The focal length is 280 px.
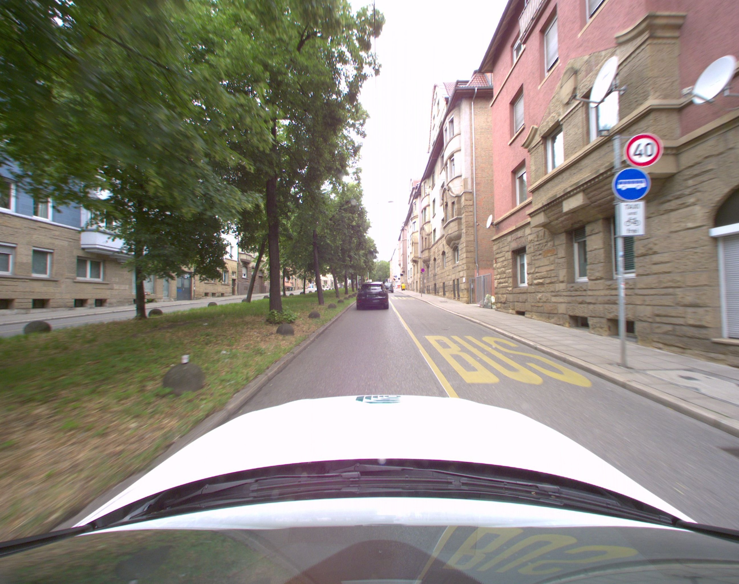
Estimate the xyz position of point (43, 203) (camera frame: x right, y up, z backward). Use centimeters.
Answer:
(-523, 135, -437)

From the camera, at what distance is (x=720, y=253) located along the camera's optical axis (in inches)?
210

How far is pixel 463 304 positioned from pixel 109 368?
1723 cm

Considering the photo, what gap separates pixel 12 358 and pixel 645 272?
13.0 m

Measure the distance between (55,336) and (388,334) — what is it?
29.0 ft

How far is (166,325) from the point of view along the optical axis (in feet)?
28.8

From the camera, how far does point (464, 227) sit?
20182mm

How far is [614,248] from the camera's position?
25.3 feet

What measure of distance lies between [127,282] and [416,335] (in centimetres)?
2307

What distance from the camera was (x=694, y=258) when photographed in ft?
18.3

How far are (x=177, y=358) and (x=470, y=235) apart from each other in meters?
18.8

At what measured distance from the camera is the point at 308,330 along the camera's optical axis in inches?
350

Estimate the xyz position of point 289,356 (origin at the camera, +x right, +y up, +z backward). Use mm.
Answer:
(-1789, -1369, -5808)

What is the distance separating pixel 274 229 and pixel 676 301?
10835mm

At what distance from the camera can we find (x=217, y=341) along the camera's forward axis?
21.2 feet

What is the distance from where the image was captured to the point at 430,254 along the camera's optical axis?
3286 cm

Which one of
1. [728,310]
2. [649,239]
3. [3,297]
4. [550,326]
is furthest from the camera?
[3,297]

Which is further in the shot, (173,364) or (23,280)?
(23,280)

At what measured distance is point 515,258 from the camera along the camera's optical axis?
12959mm

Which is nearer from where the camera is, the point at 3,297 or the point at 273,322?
the point at 273,322

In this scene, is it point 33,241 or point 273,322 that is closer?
point 273,322

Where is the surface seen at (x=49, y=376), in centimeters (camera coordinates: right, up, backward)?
(-465, -121, -396)

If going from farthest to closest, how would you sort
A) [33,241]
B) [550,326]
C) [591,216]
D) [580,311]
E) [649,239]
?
[33,241]
[550,326]
[580,311]
[591,216]
[649,239]
